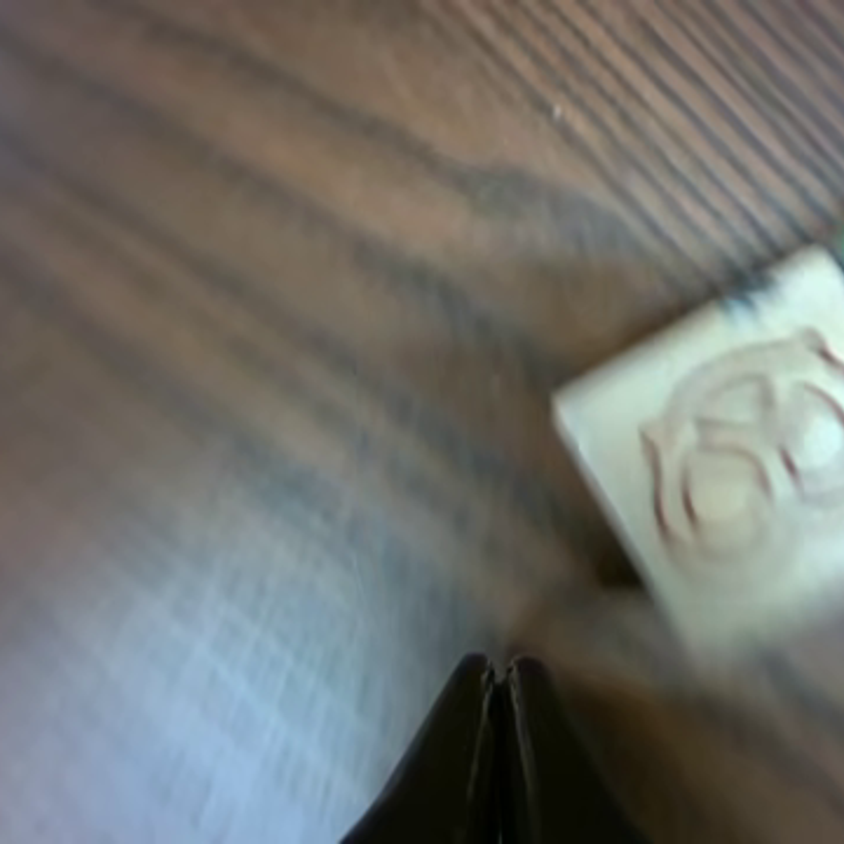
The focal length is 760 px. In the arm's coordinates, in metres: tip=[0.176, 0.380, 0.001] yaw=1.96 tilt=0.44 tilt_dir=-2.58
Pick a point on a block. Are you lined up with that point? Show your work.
Block: pixel (772, 470)
Going straight down, the gripper lands at: (501, 671)
Gap right in the image ~ 0.028 m
Gap up in the image ~ 0.031 m
Image right, in the arm's axes = (cos(yaw), sin(yaw)) = (cos(1.96), sin(1.96)) = (-0.379, 0.925)
Image up, in the arm's axes = (-sin(yaw), cos(yaw)) = (-0.925, -0.379)
Move = gap right * image right + gap up * image up = 0.028 * (-0.379, 0.925) + 0.031 * (-0.925, -0.379) = (-0.039, 0.014) m
Target = tip + move = (0.176, 0.380) + (-0.039, 0.014) = (0.137, 0.394) m
Length of the move = sqrt((-0.039)**2 + 0.014**2) = 0.041 m
Lined up (within 0.02 m)? 0.041 >= 0.02, so no
